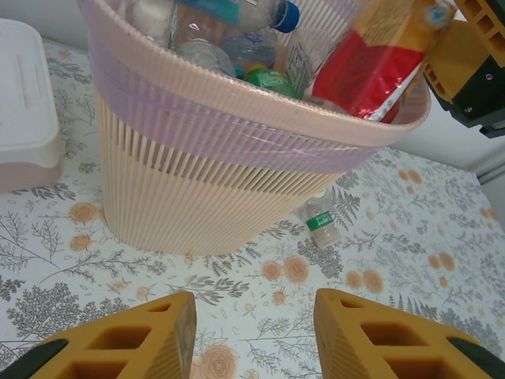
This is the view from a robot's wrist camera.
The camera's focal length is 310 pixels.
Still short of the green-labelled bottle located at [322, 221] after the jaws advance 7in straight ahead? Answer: Yes.
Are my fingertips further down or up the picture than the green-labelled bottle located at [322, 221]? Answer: Down.
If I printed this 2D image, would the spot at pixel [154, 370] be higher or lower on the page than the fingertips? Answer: Lower.
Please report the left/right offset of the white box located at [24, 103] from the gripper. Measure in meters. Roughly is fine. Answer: 0.24m to the left.
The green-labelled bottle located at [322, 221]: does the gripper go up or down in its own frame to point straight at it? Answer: Down.
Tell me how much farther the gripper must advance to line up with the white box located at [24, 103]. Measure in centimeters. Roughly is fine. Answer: 26cm.
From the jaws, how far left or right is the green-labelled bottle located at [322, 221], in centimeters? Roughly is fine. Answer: 11cm to the right.
